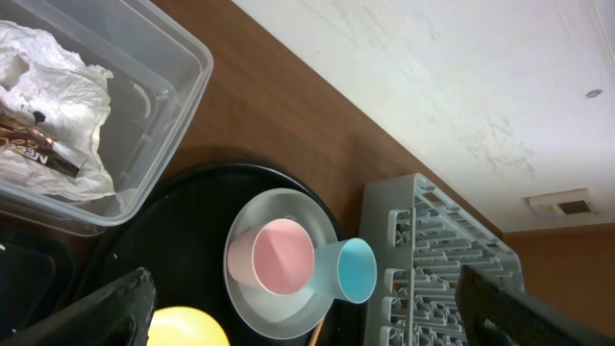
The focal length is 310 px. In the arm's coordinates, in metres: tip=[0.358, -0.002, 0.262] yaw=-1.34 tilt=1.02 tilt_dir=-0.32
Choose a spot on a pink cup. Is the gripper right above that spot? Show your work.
Pink cup: pixel (270, 259)
Going straight down, the gripper lands at: (115, 284)
Error right in the image ≈ 0.129 m
Error up in the image ≈ 0.028 m
Image right, in the arm's axes = (cos(yaw), sin(yaw)) = (cos(-1.34), sin(-1.34)) = (0.229, -0.973)
Image up, in the arm's axes = (-sin(yaw), cos(yaw)) = (0.973, 0.229)
Move = error right * image right + error up * image up = 0.129 * (0.229, -0.973) + 0.028 * (0.973, 0.229) = (0.057, -0.119) m
Target = tip + move = (0.358, -0.002) + (0.057, -0.119) = (0.415, -0.121) m
Distance to move = sqrt(0.057^2 + (-0.119)^2) = 0.132 m
Lined up (within 0.02 m)? 0.132 >= 0.02, so no
